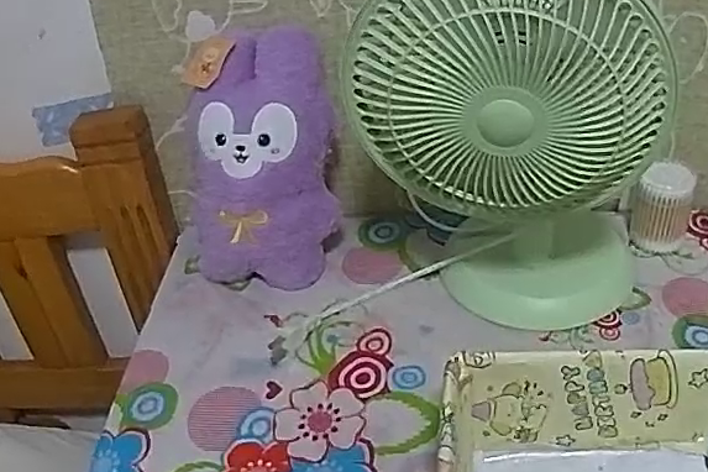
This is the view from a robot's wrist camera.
1. Suppose the purple plush rabbit is moved to where the green desk fan now sits. Which way does it go in the image, left or right?
a: right
b: left
a: right
2. Would light from a torch held at the purple plush rabbit have to travel right or left across the picture to reach the green desk fan?
a: left
b: right
b: right
3. If the robot collected items in top-down order as shown in the photo, which of the purple plush rabbit or the green desk fan would be collected later?
a: the green desk fan
b: the purple plush rabbit
b: the purple plush rabbit
